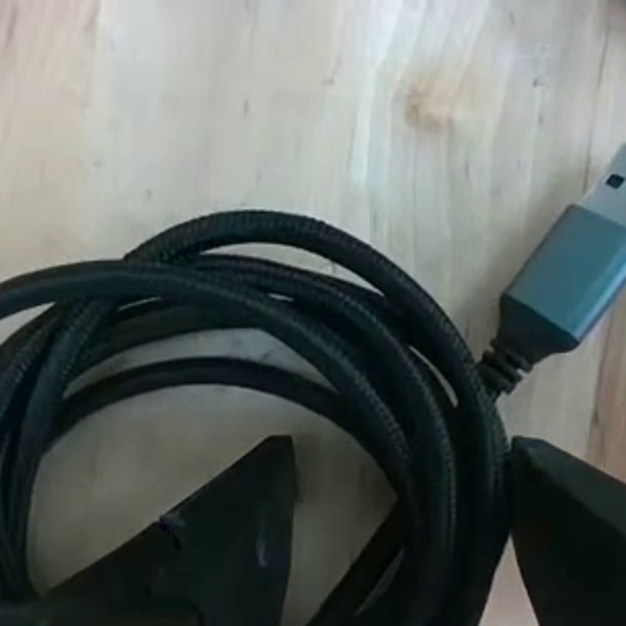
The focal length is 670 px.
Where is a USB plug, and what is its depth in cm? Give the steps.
Pixel: (592, 251)
Edge pixels: (544, 238), (617, 294)
Apparent span = sqrt((617 - 544)**2 + (294 - 238)**2) = 92 px
True span ~ 1.4 cm
Depth = focal length * true span / apparent span = 670 * 1.4 / 92 = 10.2 cm
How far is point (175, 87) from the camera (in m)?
0.11
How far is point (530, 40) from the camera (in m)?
0.11
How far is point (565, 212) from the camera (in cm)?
10.5
